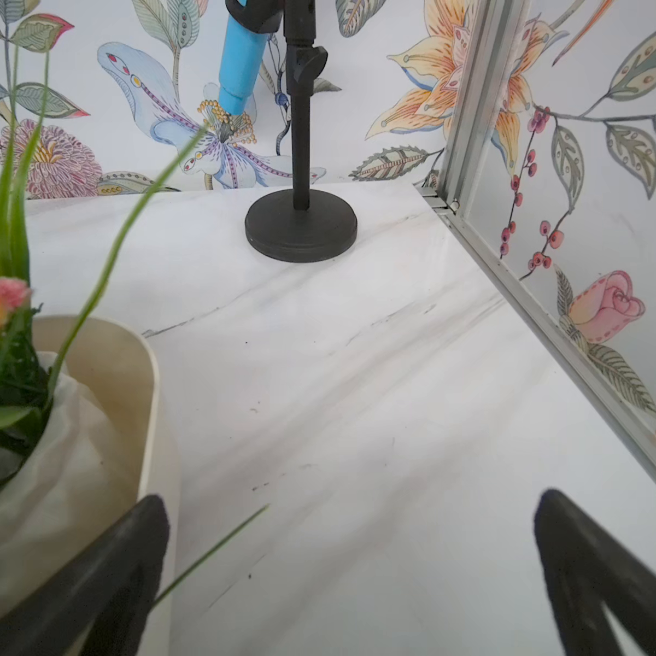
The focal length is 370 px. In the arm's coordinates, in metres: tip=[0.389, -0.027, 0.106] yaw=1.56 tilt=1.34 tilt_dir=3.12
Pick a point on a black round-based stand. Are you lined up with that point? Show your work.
Black round-based stand: at (293, 235)
Going straight down, the gripper lands at: (334, 624)
Error right in the image ≈ -0.048 m
Error up in the image ≈ 0.259 m
Image right, in the arm's axes = (cos(yaw), sin(yaw)) = (cos(1.56), sin(1.56)) = (0.011, 1.000)
Image up, in the arm's axes = (-sin(yaw), cos(yaw)) = (-1.000, 0.011)
Move = error right × image right + error up × image up = -0.048 × (0.011, 1.000) + 0.259 × (-1.000, 0.011) = (-0.260, -0.045) m
Target = tip + move = (0.389, -0.027) + (-0.260, -0.045) = (0.129, -0.072) m
Distance to move = √((-0.260)² + (-0.045)²) = 0.264 m
Lined up (within 0.02 m)? 0.264 ≥ 0.02, so no
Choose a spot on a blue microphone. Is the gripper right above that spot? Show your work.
Blue microphone: at (253, 23)
Going straight down, the gripper lands at: (334, 624)
Error right in the image ≈ -0.078 m
Error up in the image ≈ 0.305 m
Image right, in the arm's axes = (cos(yaw), sin(yaw)) = (cos(1.56), sin(1.56)) = (0.011, 1.000)
Image up, in the arm's axes = (-sin(yaw), cos(yaw)) = (-1.000, 0.011)
Move = error right × image right + error up × image up = -0.078 × (0.011, 1.000) + 0.305 × (-1.000, 0.011) = (-0.306, -0.075) m
Target = tip + move = (0.389, -0.027) + (-0.306, -0.075) = (0.083, -0.102) m
Distance to move = √((-0.306)² + (-0.075)²) = 0.315 m
Lined up (within 0.02 m)? 0.315 ≥ 0.02, so no
